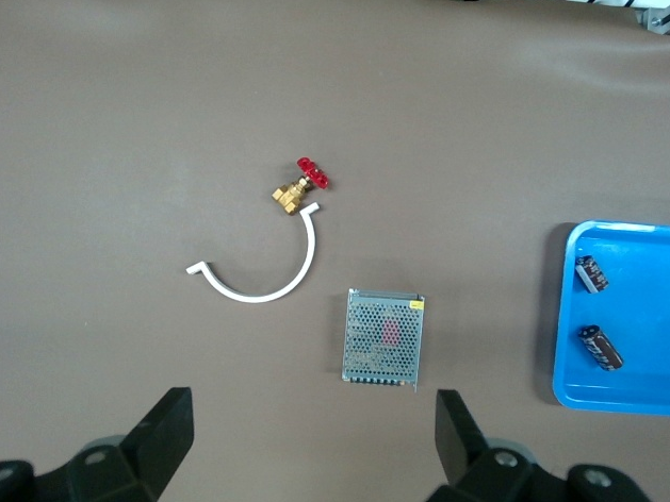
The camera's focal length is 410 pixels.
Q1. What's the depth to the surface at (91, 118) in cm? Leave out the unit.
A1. 57.3

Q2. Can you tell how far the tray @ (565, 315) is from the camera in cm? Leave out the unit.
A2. 55.3

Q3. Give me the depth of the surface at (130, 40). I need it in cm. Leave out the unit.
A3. 57.2

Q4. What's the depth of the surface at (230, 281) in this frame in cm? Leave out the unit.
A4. 58.0

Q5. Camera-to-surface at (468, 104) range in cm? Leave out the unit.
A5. 58.0

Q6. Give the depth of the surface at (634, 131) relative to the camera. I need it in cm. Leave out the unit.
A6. 58.4

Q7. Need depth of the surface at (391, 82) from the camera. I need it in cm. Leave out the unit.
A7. 57.8

